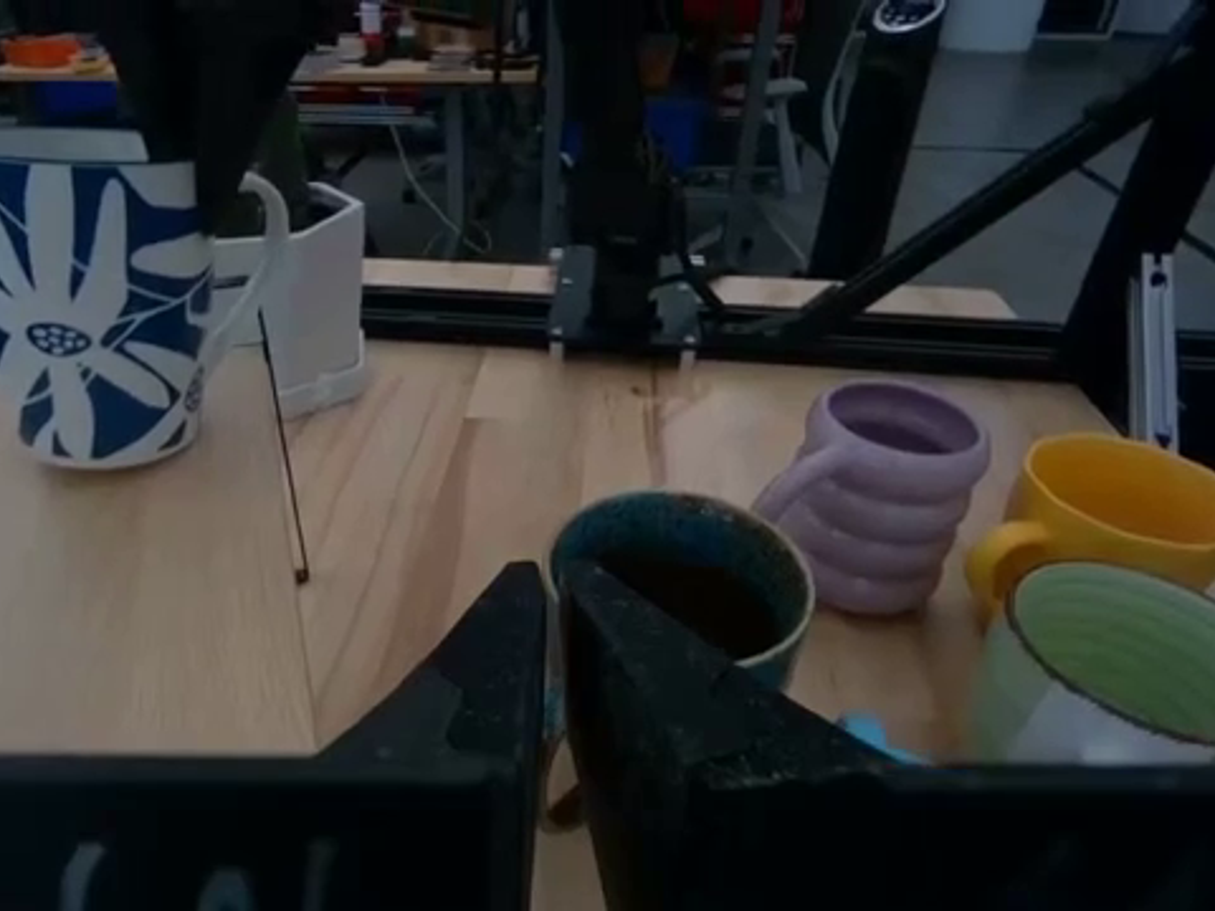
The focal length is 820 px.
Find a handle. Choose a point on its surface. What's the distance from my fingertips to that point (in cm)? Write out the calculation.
Where the fingertips would meet: at (562, 606), depth ≈ 11.0 cm
Handle: at (983, 565), depth ≈ 37.5 cm
Forward = object depth - fingertip depth = 37.5 - 11.0 = 26.5 cm
Right of the fingertips ≈ 21.8 cm
Down from the fingertips ≈ 2.8 cm
Total distance = √(forward² + right² + down²) = √(26.5² + 21.8² + 2.8²) = 34.4 cm
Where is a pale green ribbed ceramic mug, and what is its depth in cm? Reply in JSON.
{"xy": [1130, 679], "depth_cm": 31.7}
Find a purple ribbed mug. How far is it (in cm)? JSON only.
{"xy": [866, 502], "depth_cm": 39.6}
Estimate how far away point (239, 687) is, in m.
0.221
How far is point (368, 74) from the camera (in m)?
2.656
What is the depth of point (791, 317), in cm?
66.4
